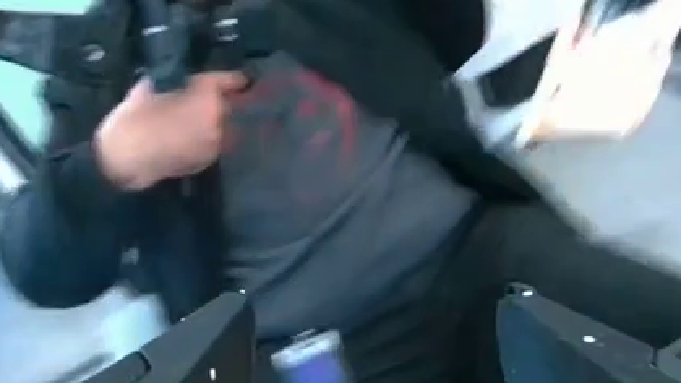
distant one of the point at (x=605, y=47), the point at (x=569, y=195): the point at (x=569, y=195)
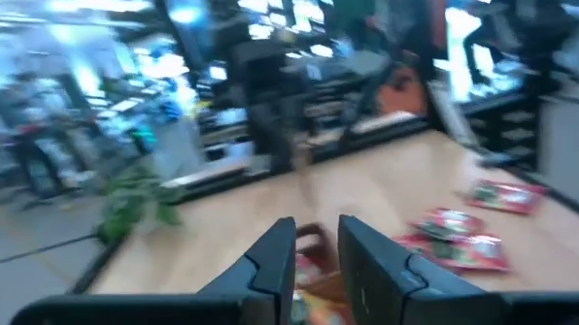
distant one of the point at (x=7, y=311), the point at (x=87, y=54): the point at (x=87, y=54)
